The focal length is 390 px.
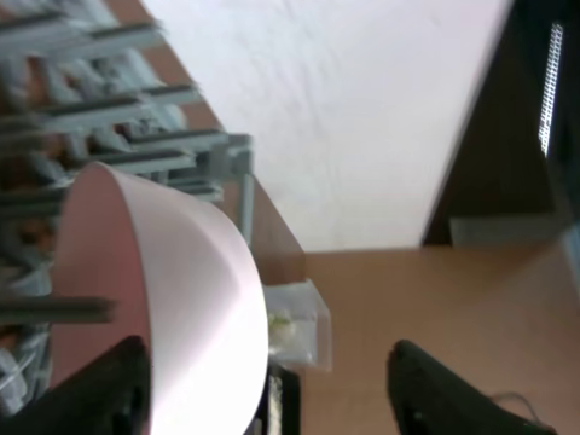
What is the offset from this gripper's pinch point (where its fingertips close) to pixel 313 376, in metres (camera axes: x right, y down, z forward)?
(0.073, 0.431, 1.055)

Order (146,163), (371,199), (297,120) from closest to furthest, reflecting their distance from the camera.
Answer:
(146,163), (297,120), (371,199)

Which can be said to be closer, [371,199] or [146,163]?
[146,163]

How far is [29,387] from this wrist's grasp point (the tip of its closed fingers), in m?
0.19

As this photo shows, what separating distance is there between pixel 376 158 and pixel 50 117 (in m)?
0.58

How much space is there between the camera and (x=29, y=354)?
21.2 cm

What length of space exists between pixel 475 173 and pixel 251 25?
2.716 feet

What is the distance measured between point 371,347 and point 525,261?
503mm

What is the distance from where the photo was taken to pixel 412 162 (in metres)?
0.72

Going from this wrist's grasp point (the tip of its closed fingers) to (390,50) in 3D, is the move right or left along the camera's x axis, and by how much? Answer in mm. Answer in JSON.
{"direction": "right", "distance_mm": 123}

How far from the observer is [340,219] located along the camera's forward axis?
992 millimetres

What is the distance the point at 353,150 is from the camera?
2.216 ft

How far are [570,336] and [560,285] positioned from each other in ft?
0.44

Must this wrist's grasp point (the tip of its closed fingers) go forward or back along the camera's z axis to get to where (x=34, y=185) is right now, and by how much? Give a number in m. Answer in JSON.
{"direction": "forward", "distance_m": 0.129}

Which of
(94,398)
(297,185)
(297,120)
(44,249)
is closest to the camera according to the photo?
(94,398)

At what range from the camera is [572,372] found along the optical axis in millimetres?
1041

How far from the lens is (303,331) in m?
0.90

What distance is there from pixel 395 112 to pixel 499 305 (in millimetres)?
802

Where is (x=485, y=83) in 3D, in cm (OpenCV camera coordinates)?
(25.7, -17.6, 52.9)

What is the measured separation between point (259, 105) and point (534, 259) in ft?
3.26

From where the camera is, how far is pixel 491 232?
1.20 m

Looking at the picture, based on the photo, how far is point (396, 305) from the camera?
1.17 meters

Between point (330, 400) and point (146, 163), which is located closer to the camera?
point (146, 163)

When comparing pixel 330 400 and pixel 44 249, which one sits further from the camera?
pixel 330 400

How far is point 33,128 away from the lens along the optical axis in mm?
178

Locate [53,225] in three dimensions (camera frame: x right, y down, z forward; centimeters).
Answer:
(-14.3, 0.5, 23.0)

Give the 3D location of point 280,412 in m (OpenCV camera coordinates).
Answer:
(-0.019, 0.400, 0.801)
